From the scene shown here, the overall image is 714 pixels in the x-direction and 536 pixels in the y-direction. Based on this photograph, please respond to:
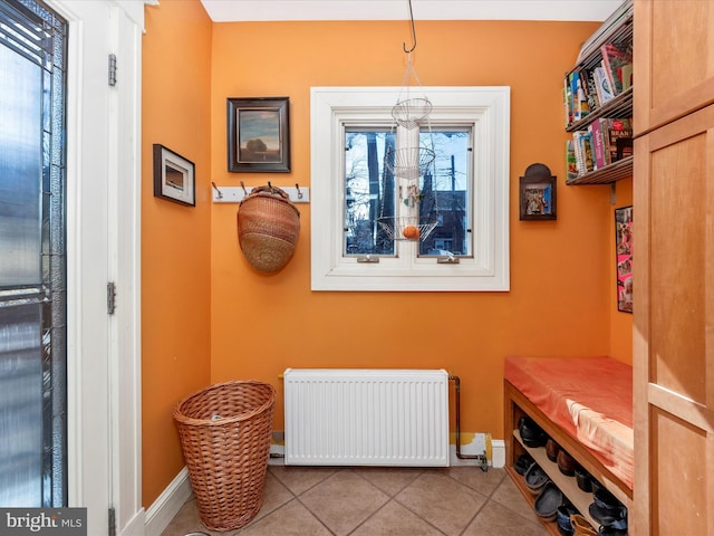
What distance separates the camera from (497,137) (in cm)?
183

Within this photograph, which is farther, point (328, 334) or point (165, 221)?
point (328, 334)

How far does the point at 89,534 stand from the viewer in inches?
41.4

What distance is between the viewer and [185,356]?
1.60 metres

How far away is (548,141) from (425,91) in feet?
2.69

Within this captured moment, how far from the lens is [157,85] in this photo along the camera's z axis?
1.38m

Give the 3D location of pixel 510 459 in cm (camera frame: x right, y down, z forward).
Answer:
(90, 112, 175)

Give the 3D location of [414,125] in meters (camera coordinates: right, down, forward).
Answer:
(0.33, -0.82, 1.72)

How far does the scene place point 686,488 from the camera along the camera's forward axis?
748 mm

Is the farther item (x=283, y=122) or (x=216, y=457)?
(x=283, y=122)

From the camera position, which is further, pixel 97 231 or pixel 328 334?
pixel 328 334

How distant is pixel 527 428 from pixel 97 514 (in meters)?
1.97

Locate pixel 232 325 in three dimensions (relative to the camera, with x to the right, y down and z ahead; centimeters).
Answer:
(-78, 36, 188)

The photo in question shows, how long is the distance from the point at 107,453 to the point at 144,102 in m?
1.44

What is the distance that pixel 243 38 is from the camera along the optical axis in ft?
6.11

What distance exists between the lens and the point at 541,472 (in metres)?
1.57

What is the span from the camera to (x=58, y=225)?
101 cm

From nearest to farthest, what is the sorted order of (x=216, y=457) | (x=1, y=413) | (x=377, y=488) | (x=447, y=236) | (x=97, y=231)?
(x=1, y=413)
(x=97, y=231)
(x=216, y=457)
(x=377, y=488)
(x=447, y=236)

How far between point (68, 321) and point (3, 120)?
0.63 m

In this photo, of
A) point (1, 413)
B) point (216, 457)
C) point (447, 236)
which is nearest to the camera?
point (1, 413)

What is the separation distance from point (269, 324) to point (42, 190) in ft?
3.89

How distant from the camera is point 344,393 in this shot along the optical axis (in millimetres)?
1686

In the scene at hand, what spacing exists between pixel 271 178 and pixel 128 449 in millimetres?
1503
